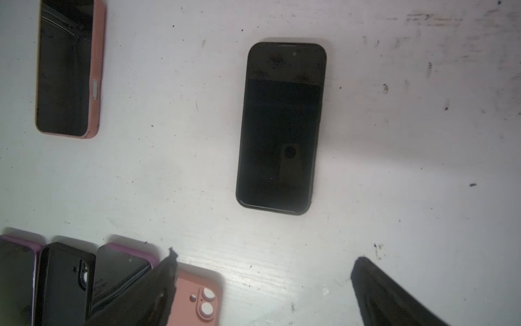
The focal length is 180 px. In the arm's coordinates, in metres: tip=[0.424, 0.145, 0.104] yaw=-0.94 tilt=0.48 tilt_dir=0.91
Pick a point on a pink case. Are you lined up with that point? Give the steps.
Pink case: pixel (67, 67)
Spot straight below the gripper: (274, 214)
Offset right in the picture: about -0.230 m
Offset up in the picture: about 0.147 m
Picture right, in the arm's axes = (cos(yaw), sin(yaw)) = (cos(-0.94), sin(-0.94)) = (0.590, -0.808)
Picture up, in the arm's axes = (-sin(yaw), cos(yaw)) = (0.808, 0.590)
Move = offset right * picture right + offset up * picture up = -0.230 * (0.590, -0.808) + 0.147 * (0.808, 0.590) = (-0.017, 0.273) m
Target = tip + move = (0.424, 0.145) + (-0.017, 0.273) = (0.407, 0.418) m
Distance to move = sqrt((-0.017)^2 + 0.273^2) = 0.274 m
Lined up (within 0.02 m)? 0.274 >= 0.02, so no
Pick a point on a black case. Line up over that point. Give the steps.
Black case: pixel (281, 127)
Spot straight below the gripper: (274, 214)
Offset right in the picture: about 0.007 m
Offset up in the picture: about 0.080 m
Picture right, in the arm's axes = (cos(yaw), sin(yaw)) = (cos(-0.94), sin(-0.94)) = (0.590, -0.808)
Picture up, in the arm's axes = (-sin(yaw), cos(yaw)) = (0.808, 0.590)
Move = offset right * picture right + offset up * picture up = 0.007 * (0.590, -0.808) + 0.080 * (0.808, 0.590) = (0.069, 0.042) m
Target = tip + move = (0.424, 0.145) + (0.069, 0.042) = (0.493, 0.187) m
Distance to move = sqrt(0.069^2 + 0.042^2) = 0.081 m
Lined up before the move (within 0.02 m)? 0.081 >= 0.02, so no
